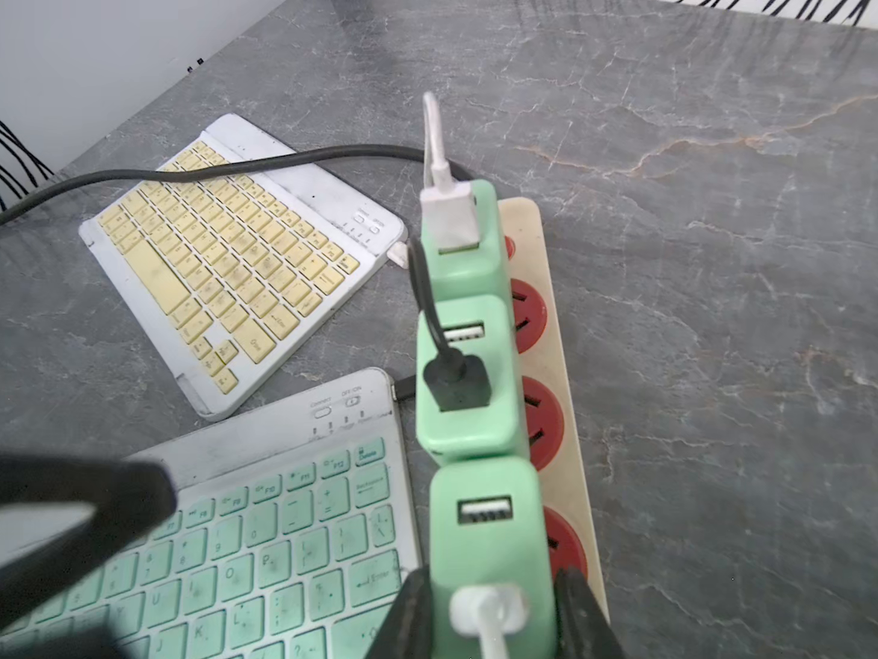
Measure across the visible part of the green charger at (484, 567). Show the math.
Actual span: about 2.5 cm
Edge pixels: (430, 572), (549, 563)
Span in pixels = sqrt((549 - 430)^2 + (572 - 563)^2) = 119 px
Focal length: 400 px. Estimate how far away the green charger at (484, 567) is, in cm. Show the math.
Depth = focal length * actual span / span in pixels = 400 * 2.5 / 119 = 8.4 cm
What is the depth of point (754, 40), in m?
0.265
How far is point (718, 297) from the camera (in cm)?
18.8
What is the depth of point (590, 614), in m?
0.076
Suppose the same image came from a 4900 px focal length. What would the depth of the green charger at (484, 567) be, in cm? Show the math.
Depth = focal length * actual span / span in pixels = 4900 * 2.5 / 119 = 102.9 cm
